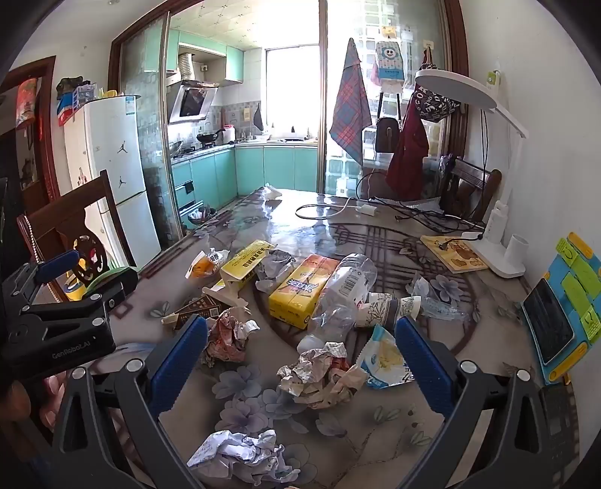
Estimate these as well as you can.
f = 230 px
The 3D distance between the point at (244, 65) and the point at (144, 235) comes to 2.86 m.
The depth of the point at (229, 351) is 0.24 m.
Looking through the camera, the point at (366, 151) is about 1.11 m away.
